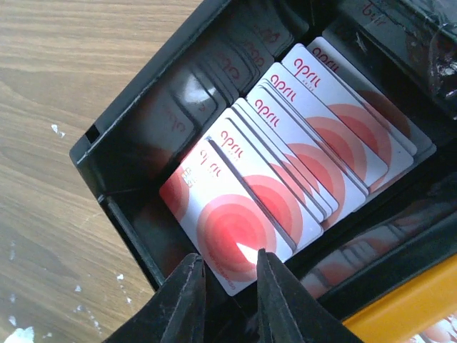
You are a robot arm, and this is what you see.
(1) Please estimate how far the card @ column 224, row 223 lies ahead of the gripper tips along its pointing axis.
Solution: 0.069 metres
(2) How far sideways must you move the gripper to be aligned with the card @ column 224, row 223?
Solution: left by 0.004 metres
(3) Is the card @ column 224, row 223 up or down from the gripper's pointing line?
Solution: down
